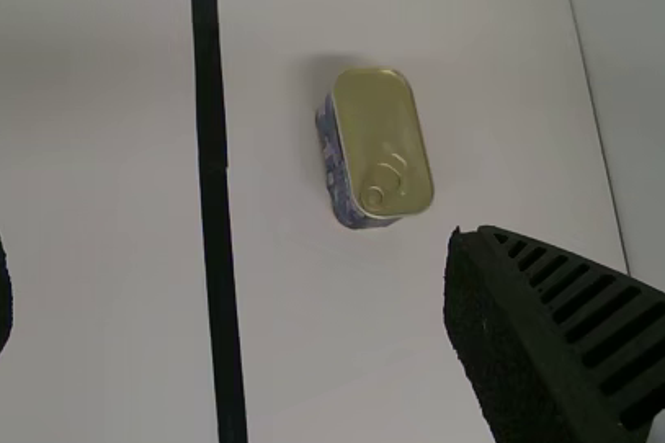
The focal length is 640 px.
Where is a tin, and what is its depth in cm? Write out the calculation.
Location: (381, 143)
Endpoints: (353, 67), (388, 225)
Size in pixels = sqrt((388 - 353)**2 + (225 - 67)**2) = 162 px
Physical size ~ 10.5 cm
Depth = focal length * physical size / size in pixels = 640 * 10.5 / 162 = 41.5 cm
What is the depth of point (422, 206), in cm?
40.2
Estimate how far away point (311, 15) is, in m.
0.476
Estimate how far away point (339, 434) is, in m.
0.400
